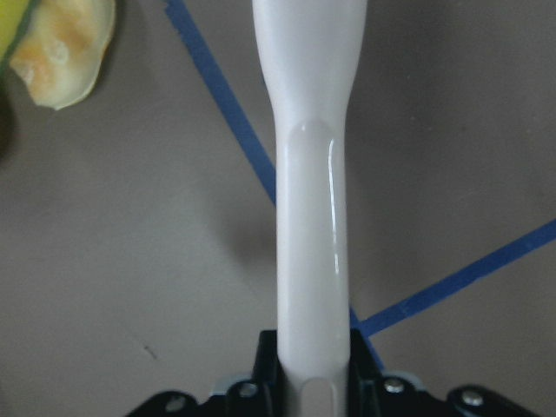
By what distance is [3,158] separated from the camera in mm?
201

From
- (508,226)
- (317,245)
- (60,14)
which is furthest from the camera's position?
(508,226)

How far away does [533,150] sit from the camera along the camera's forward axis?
0.670 feet

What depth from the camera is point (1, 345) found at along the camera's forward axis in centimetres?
21.6

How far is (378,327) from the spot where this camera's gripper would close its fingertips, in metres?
0.07

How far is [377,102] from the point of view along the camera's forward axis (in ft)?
0.65

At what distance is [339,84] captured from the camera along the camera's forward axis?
137 millimetres

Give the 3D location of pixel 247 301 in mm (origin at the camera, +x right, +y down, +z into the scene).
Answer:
(-19, 51, 213)

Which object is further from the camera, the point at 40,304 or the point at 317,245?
the point at 40,304

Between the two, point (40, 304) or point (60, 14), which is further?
point (40, 304)

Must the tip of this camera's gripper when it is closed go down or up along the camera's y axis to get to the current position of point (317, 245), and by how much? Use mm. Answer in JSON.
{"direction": "up", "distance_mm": 47}

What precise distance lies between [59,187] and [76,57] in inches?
2.52

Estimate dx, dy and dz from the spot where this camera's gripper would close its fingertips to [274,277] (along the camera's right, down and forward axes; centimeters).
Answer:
(-1.6, -2.2, 5.2)

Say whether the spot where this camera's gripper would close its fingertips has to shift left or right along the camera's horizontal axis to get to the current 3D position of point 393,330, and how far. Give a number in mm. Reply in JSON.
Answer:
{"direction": "right", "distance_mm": 48}

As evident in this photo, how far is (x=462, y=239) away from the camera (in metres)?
0.21

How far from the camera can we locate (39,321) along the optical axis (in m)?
0.21

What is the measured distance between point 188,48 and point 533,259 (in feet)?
0.68

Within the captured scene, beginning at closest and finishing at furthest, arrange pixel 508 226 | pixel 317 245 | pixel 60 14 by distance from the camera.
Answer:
pixel 317 245 → pixel 60 14 → pixel 508 226

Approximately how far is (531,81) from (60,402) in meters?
0.30

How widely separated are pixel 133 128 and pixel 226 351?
0.414 ft

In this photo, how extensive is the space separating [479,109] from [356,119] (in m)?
0.06

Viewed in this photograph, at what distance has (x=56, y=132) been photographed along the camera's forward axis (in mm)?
199

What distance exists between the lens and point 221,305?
213mm

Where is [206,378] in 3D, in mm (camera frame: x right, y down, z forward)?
(-42, 94, 219)

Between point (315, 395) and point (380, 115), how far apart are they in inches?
5.24

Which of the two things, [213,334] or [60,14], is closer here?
[60,14]

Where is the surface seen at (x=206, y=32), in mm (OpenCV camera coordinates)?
(-37, -83, 193)
